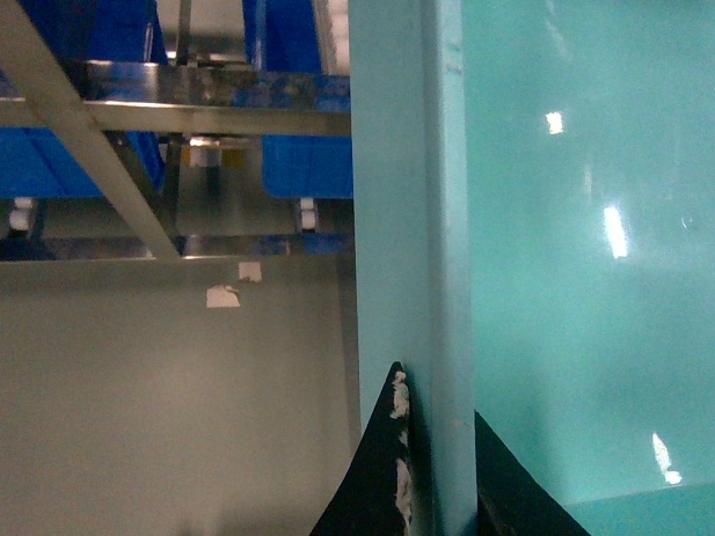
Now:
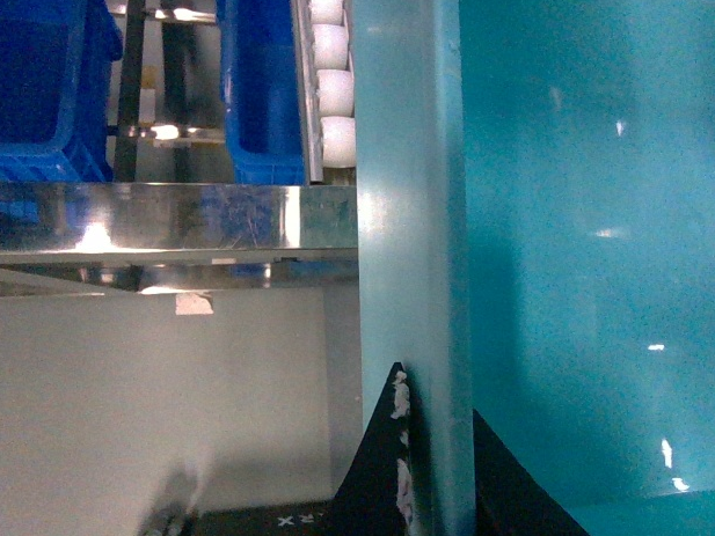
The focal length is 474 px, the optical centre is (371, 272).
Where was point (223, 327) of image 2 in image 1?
[249, 322]
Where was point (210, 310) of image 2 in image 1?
[237, 304]
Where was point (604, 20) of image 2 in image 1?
out of view
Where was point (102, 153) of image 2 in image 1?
[156, 149]
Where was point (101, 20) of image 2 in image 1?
[158, 54]
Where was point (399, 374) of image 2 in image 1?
on the gripper
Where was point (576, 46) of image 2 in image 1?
out of view
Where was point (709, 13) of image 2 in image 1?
out of view
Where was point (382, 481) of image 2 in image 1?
on the gripper
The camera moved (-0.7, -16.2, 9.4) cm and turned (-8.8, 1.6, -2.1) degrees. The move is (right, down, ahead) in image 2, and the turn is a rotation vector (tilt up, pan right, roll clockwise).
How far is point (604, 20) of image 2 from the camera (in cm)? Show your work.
In image 1: out of view, so can't triangulate
Depth by eye ≈ 19.9 cm
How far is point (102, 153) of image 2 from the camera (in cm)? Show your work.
In image 1: (156, 149)
Lens distortion: small
With the camera's turn undone = (156, 149) rotated by (8.8, -1.6, 2.1) degrees = (134, 56)
Shift in y = 56 - 153 = -97 px
Pixels from centre = 56 - 272 = -216 px
Depth = (focal length × move down - pixels from centre × move ahead) / shift = (474 × (-16.2) - (-216) × 9.4) / (-97) = (-7678.8 - (-2030.4)) / (-97) = -5648.4 / (-97) = 58.2 cm
